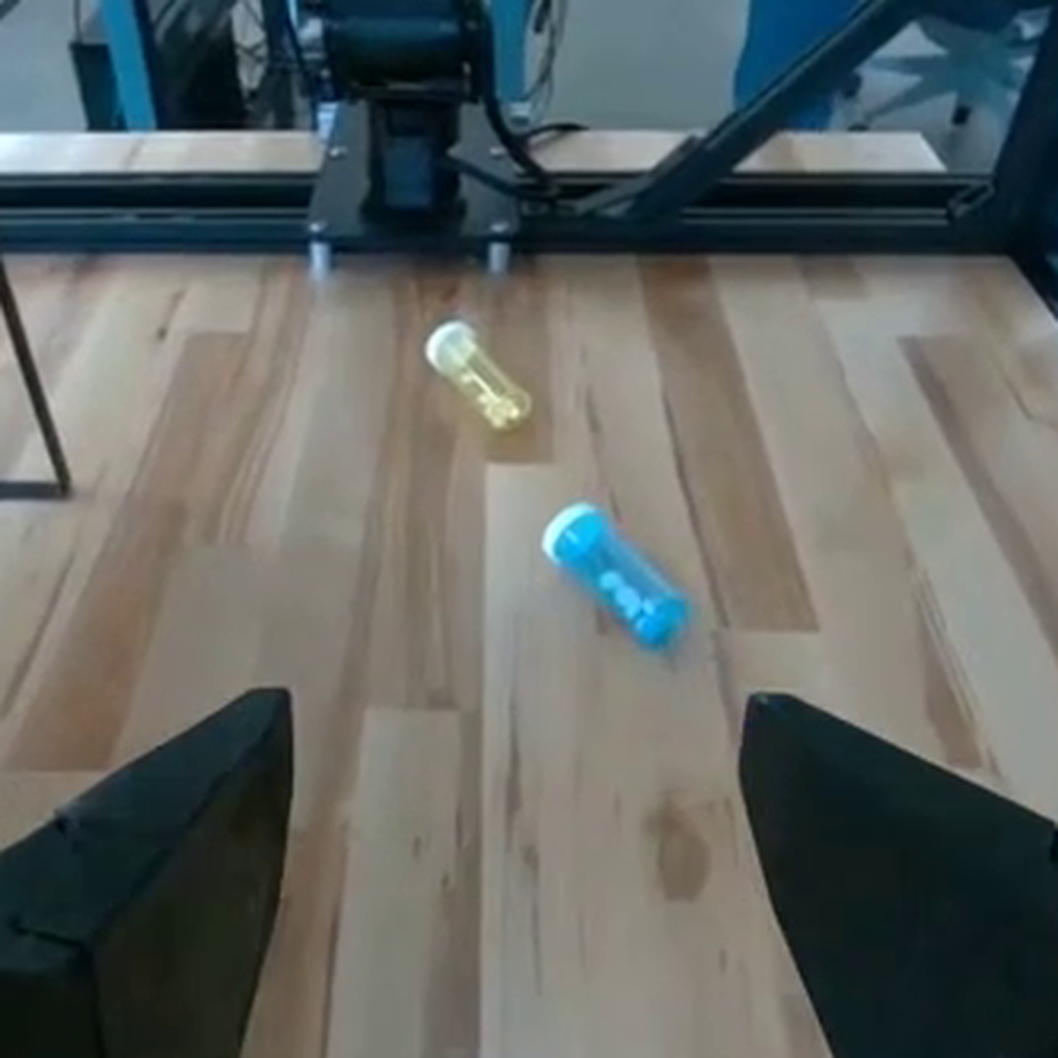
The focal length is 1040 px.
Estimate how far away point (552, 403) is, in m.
0.524
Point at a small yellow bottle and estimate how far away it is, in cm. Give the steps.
Location: (460, 361)
Edges: (436, 331), (524, 419)
Size in the image = √((524 - 436)² + (419 - 331)²) = 124 px
Actual size ≈ 6.6 cm
Depth = focal length · actual size / size in the image = 1040 · 6.6 / 124 = 55.4 cm
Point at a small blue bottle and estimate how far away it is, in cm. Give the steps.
Location: (587, 549)
Edges: (556, 517), (674, 634)
Size in the image = √((674 - 556)² + (634 - 517)²) = 166 px
Actual size ≈ 6.7 cm
Depth = focal length · actual size / size in the image = 1040 · 6.7 / 166 = 42.0 cm
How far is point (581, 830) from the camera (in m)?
0.350
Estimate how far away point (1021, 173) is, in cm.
59.6
